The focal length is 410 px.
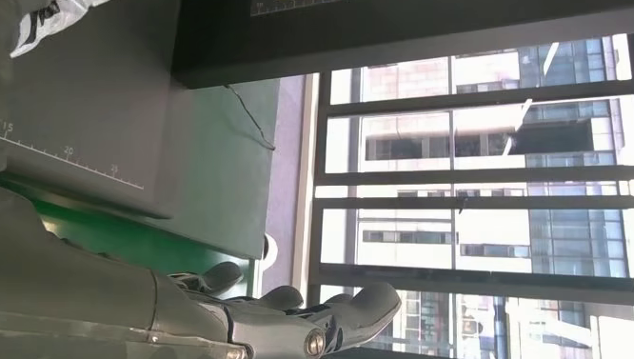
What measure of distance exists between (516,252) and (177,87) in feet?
4.834

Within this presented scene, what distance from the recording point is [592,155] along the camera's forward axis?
1546 mm

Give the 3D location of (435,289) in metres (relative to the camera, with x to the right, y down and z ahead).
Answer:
(0.443, 0.413, 1.564)

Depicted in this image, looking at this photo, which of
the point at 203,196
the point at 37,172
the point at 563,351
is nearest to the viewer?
the point at 37,172

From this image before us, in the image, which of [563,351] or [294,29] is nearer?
[294,29]

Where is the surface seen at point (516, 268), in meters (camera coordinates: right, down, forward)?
(0.715, 0.320, 1.516)

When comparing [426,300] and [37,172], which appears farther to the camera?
[426,300]

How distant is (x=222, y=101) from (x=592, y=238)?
149.3 centimetres

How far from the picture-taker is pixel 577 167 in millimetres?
1547

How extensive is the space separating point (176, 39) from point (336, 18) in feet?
0.500

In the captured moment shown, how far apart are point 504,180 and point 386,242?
1.644 ft

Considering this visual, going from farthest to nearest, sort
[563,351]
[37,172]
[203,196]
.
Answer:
1. [563,351]
2. [203,196]
3. [37,172]

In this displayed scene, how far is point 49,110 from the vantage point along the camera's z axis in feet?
0.861

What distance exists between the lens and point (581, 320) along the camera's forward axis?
142.4 centimetres

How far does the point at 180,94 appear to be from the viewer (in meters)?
0.385

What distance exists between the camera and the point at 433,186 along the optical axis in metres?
1.664

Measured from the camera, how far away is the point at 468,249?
5.161 feet

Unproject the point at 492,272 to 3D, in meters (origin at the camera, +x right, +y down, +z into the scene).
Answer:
(0.638, 0.342, 1.532)

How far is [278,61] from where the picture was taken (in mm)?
342

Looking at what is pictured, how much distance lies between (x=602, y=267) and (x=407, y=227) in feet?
2.139

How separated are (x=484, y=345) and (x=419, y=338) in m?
0.221

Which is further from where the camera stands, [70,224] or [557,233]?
[557,233]

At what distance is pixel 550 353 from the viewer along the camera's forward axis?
1.422 m
